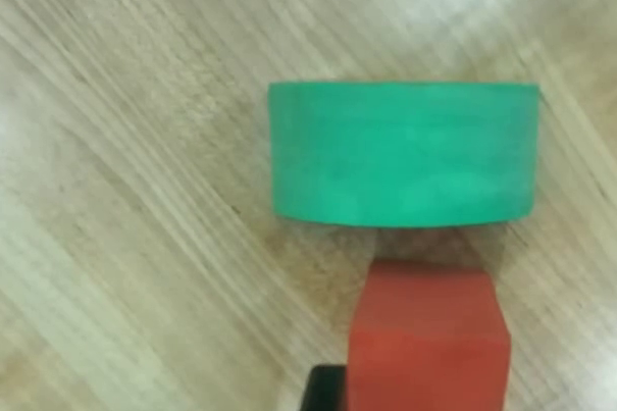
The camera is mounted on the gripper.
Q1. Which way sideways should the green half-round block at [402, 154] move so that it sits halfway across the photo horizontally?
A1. left

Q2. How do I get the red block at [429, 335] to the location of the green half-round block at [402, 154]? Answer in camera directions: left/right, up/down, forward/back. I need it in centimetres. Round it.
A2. left: 1, up: 5 and forward: 3

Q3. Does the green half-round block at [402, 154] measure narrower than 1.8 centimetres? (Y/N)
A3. N

